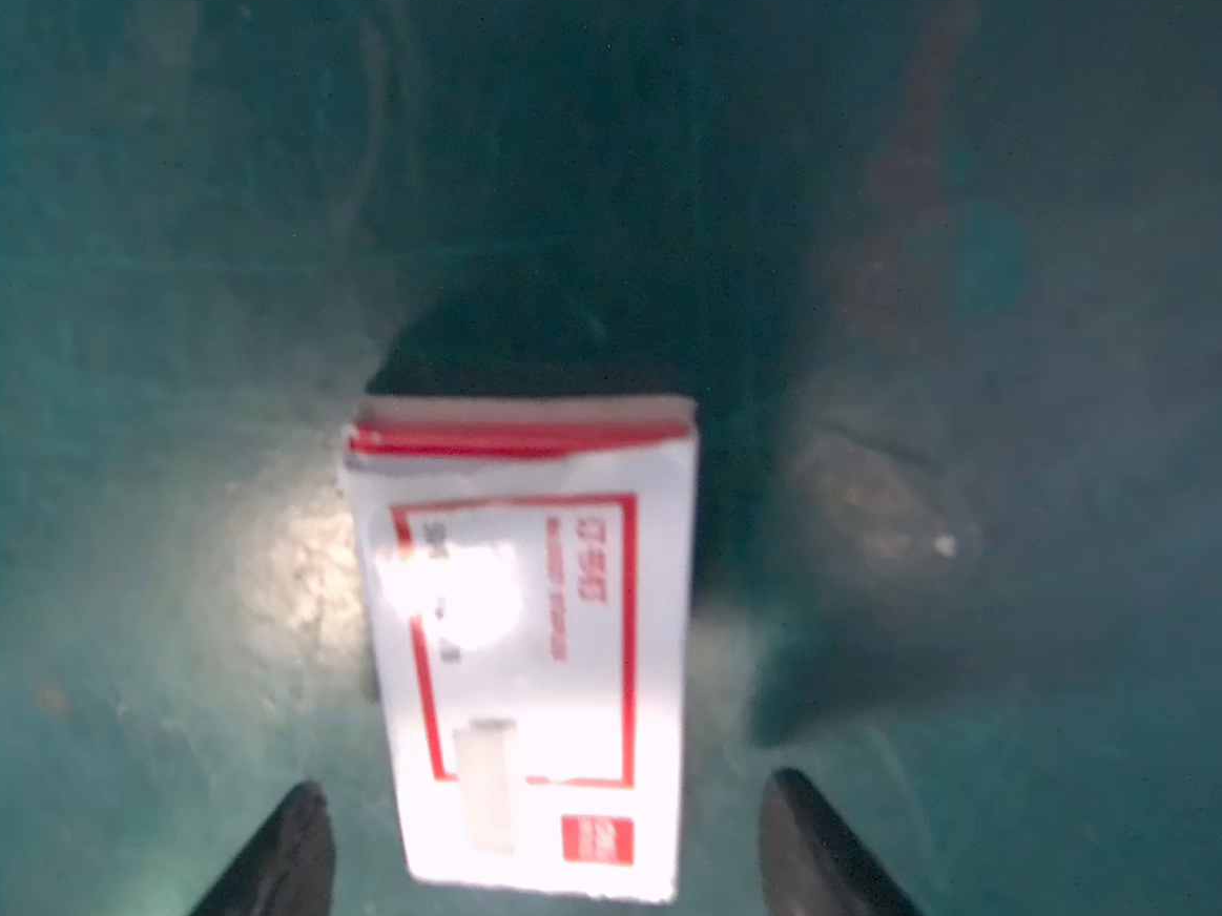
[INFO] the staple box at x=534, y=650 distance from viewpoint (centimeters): 8.1
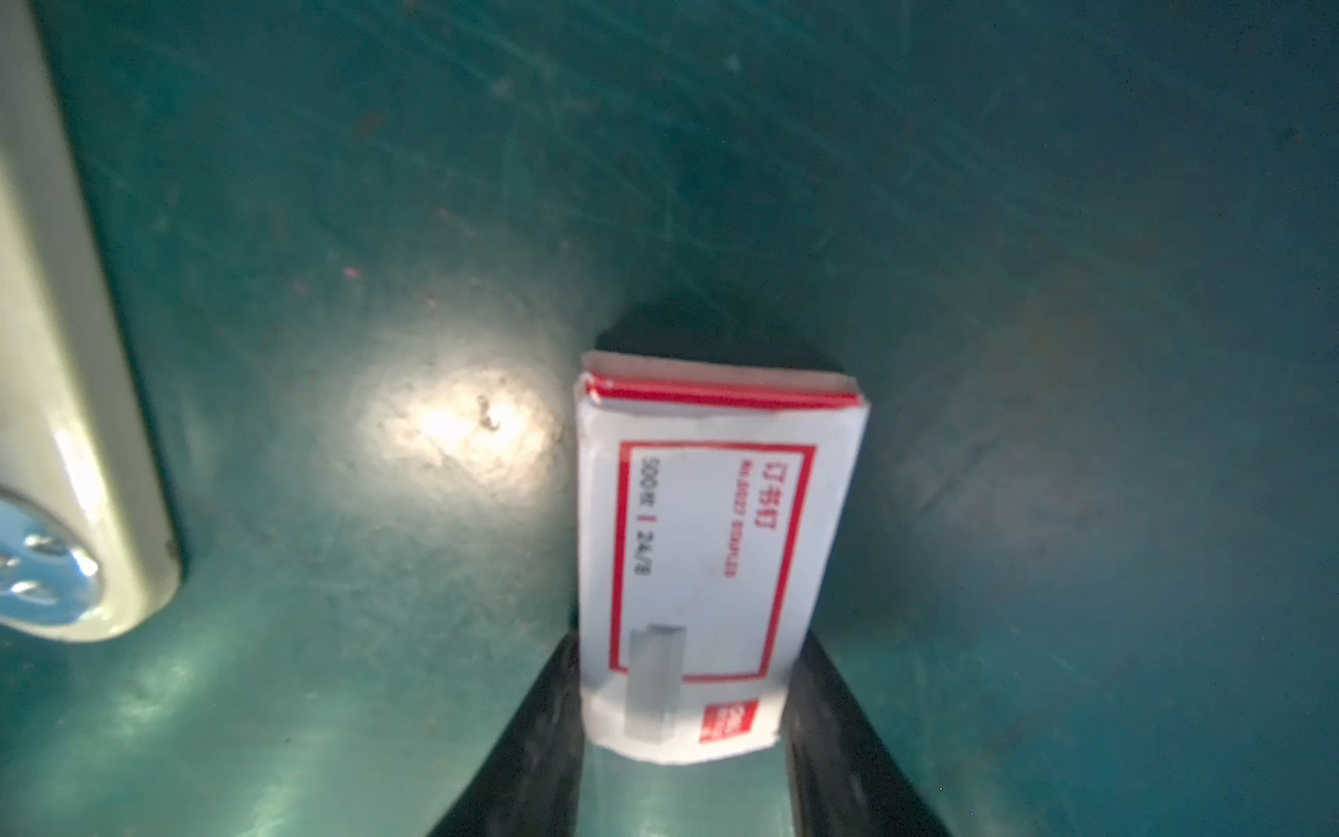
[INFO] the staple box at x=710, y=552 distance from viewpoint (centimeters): 7.1
